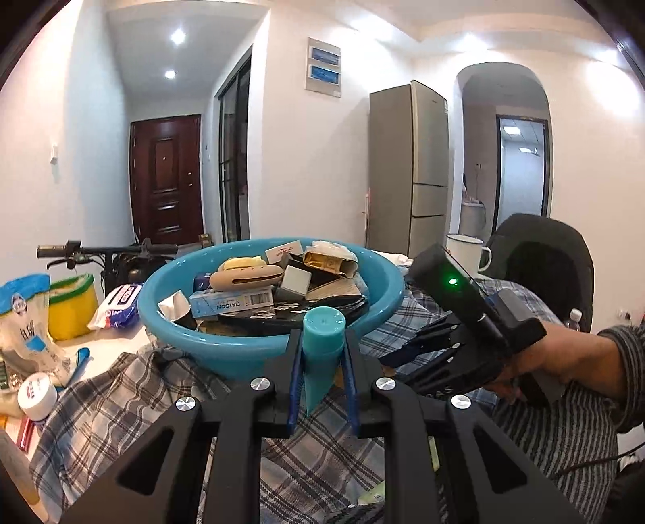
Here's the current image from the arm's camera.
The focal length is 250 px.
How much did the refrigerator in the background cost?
I can't tell its price from the photo.
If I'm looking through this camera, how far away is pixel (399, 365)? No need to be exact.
Approximately 250 millimeters.
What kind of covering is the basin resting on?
It rests on a plaid cloth.
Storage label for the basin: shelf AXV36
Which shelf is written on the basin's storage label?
Shelf AXV36
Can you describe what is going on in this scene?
A black gripper holds a teal object in front of a round blue basin filled with assorted small items, on a table covered with plaid cloth. On the right, a person's hand holds another black device with a green light. Behind the table are a refrigerator, a dark door and an arched opening in a white-walled room.
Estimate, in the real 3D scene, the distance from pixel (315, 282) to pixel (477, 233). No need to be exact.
Approximately 3169 millimeters.
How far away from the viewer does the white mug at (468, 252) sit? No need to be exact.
Approximately 522 millimeters.
